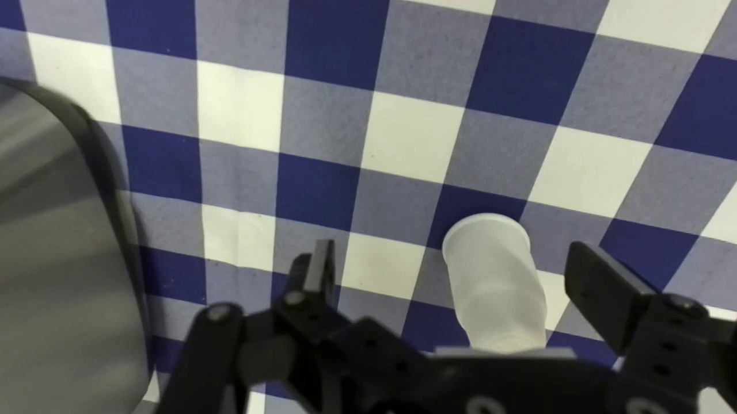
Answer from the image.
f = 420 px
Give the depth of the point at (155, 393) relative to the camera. approximately 33.9cm
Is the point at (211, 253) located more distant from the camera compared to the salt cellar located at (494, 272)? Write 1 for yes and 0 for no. 1
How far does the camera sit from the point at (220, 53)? approximately 20.0cm
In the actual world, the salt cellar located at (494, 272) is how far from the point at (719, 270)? approximately 13.2cm
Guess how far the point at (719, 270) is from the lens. approximately 21.7cm
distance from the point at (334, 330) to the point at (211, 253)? approximately 18.2cm
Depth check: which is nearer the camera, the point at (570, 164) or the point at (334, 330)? the point at (334, 330)
